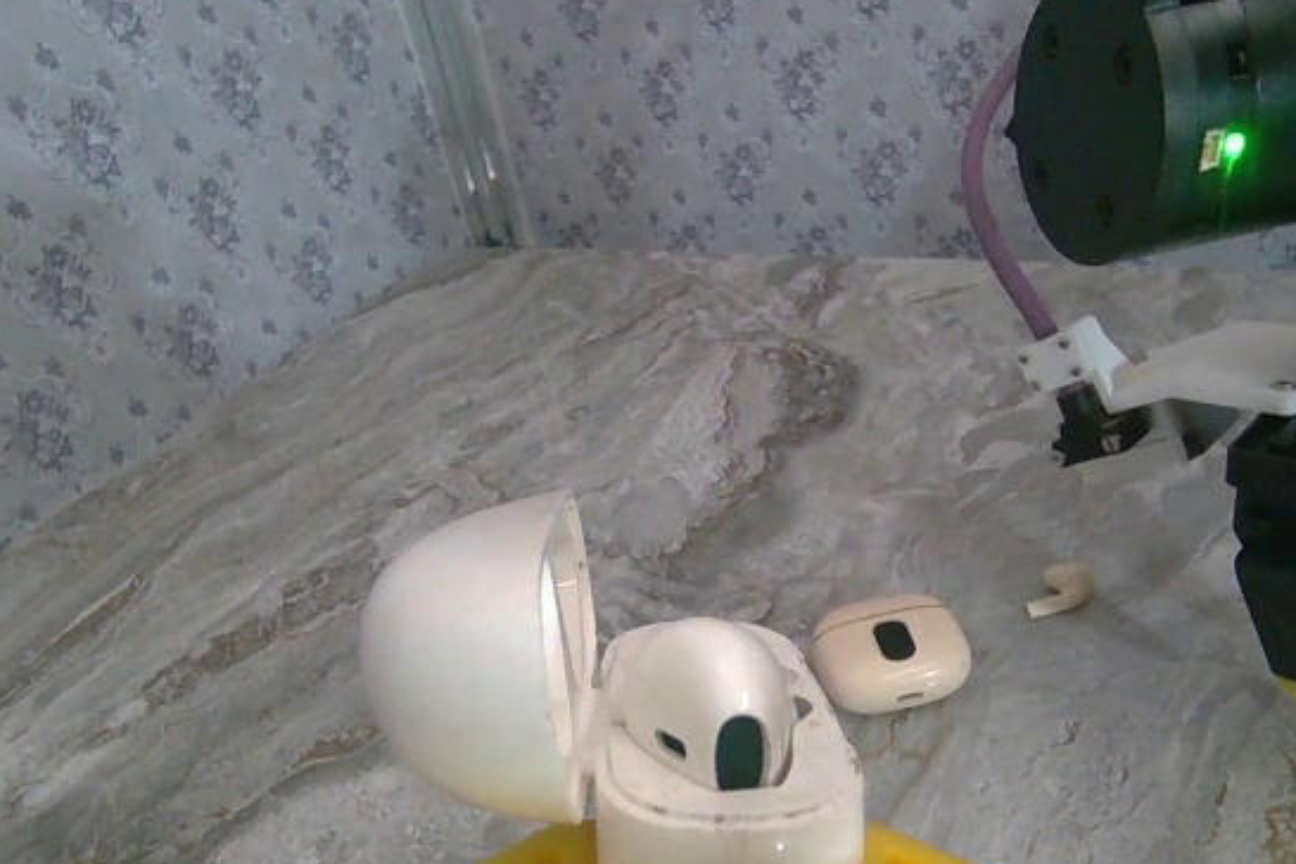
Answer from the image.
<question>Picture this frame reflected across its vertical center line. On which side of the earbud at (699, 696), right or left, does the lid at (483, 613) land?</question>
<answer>right</answer>
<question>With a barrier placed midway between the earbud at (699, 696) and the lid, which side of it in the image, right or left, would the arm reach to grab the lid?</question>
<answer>left</answer>
